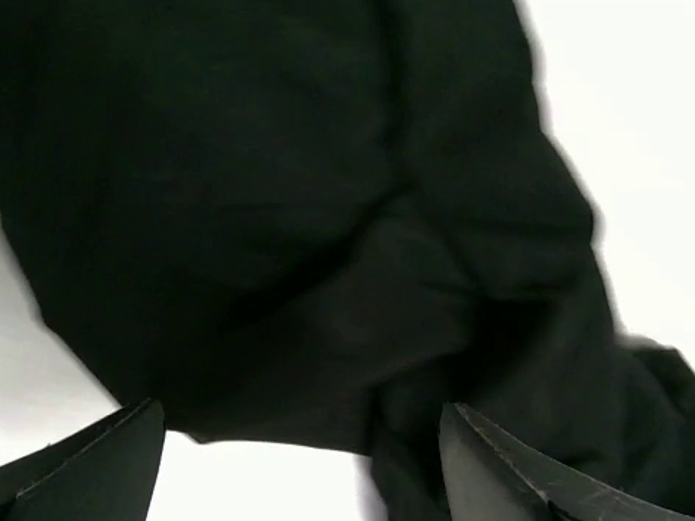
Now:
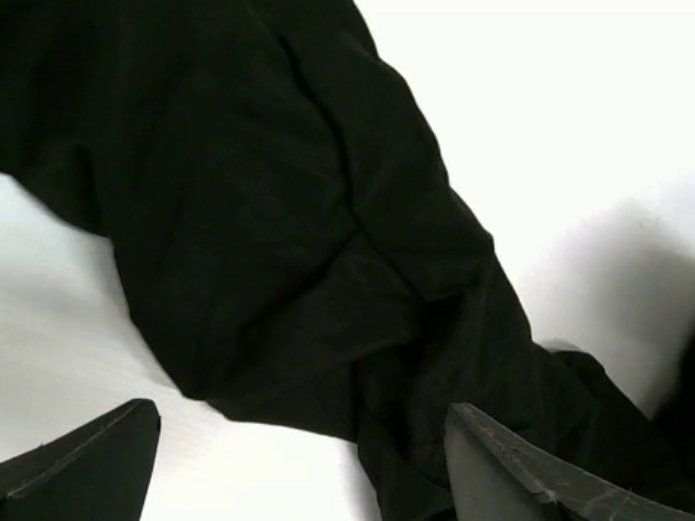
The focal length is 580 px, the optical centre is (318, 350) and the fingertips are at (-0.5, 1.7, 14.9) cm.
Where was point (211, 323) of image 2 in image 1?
[175, 318]
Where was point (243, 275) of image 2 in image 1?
[225, 250]
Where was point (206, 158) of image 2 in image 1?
[164, 62]
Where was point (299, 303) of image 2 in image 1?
[311, 298]
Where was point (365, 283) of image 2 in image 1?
[408, 269]
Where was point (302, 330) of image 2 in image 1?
[314, 335]
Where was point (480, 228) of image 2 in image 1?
[584, 198]
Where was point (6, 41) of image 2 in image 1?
out of view
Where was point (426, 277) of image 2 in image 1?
[497, 266]
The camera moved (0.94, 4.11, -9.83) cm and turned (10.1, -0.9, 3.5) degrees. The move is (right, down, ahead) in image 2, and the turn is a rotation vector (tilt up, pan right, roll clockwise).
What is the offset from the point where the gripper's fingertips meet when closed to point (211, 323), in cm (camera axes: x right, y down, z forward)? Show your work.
Same point in image 1: (175, 318)
Lens distortion: small
With the camera's turn undone = (175, 318) rotated by (-10.1, 0.9, -3.5) degrees = (185, 429)
Disparity in y = 429 - 323 = 106 px
Pixels from centre = 429 - 350 = 79 px
Depth = (focal length · move down - pixels from centre · move ahead) / disparity = (580 · 4.11 - 79 · (-9.83)) / 106 = (2383.8 - (-776.57)) / 106 = 3160.37 / 106 = 29.8 cm
Right of the camera = (x - centre x) · depth / focal length = (211 - 318) · 29.8 / 580 = -5.5 cm
Down from the camera = (y - centre y) · depth / focal length = (323 - 350) · 29.8 / 580 = -1.4 cm
From the fingertips = (right, down, depth) - fingertips = (-5.5, -1.4, 29.8) - (-0.5, 1.7, 14.9) = (-5.0, -3.1, 14.9) cm
Would closing now pinch that exact spot? no
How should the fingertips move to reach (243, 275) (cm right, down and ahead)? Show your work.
Same point in image 1: (225, 250)
Lens distortion: small
With the camera's turn undone = (225, 250) rotated by (-10.1, 0.9, -3.5) degrees = (233, 359)
Disparity in y = 359 - 275 = 84 px
Pixels from centre = 359 - 350 = 9 px
Depth = (focal length · move down - pixels from centre · move ahead) / disparity = (580 · 4.11 - 9 · (-9.83)) / 84 = (2383.8 - (-88.47)) / 84 = 2472.27 / 84 = 29.4 cm
Right of the camera = (x - centre x) · depth / focal length = (243 - 318) · 29.4 / 580 = -3.8 cm
Down from the camera = (y - centre y) · depth / focal length = (275 - 350) · 29.4 / 580 = -3.8 cm
From the fingertips = (right, down, depth) - fingertips = (-3.8, -3.8, 29.4) - (-0.5, 1.7, 14.9) = (-3.3, -5.5, 14.5) cm
Would closing now pinch that exact spot? no
